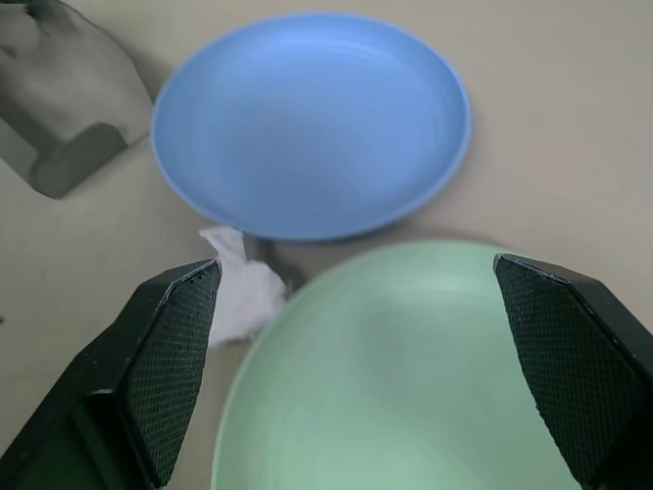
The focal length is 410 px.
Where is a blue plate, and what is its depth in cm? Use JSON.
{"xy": [311, 127], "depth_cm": 27.1}
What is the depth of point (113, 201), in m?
0.250
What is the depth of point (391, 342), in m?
0.196
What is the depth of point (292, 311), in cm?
18.2
